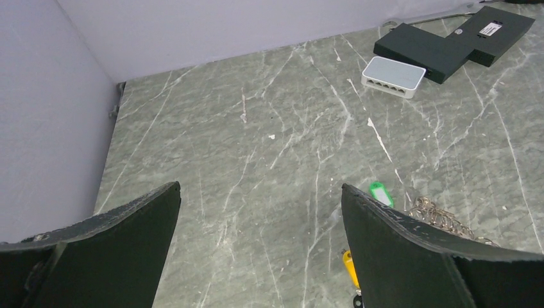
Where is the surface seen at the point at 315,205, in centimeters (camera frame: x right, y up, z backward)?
(6.6, -7.5, -41.9)

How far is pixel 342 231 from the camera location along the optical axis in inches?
15.41

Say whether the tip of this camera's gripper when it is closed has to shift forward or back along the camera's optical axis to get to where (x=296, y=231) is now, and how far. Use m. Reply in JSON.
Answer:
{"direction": "forward", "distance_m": 0.251}

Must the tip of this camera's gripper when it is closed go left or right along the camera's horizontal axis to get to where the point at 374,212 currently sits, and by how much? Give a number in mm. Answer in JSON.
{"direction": "right", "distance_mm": 44}

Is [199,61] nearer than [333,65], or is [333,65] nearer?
[333,65]

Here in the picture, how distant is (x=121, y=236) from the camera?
0.091 m

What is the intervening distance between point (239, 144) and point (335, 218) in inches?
8.46

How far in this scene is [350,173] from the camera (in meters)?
0.442

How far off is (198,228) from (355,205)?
0.347 meters

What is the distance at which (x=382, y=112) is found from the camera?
1.656 feet

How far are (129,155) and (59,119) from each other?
0.126 metres

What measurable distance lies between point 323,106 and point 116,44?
47.8cm

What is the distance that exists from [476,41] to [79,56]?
0.810 meters

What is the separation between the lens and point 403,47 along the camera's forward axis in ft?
1.845

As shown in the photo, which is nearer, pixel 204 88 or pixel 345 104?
pixel 345 104

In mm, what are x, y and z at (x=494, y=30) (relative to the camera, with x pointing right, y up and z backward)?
(455, 255, -557)

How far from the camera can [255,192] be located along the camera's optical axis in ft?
1.462

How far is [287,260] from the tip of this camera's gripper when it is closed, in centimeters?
26.3

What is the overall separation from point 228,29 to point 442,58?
44.7 centimetres

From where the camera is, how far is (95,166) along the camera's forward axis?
539mm

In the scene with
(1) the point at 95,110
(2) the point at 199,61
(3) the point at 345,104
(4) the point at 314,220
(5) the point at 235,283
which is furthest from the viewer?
(2) the point at 199,61

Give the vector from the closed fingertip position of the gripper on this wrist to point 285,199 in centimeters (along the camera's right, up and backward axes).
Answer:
(2.9, -5.0, -28.2)

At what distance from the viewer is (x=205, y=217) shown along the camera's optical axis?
43.2 cm

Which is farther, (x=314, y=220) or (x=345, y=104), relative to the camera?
(x=345, y=104)

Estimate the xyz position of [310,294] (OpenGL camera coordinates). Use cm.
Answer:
(5.0, -17.6, -35.0)

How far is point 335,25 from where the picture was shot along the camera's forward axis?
0.650 meters

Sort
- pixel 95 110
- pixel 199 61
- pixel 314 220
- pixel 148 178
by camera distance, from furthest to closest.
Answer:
pixel 199 61, pixel 95 110, pixel 148 178, pixel 314 220
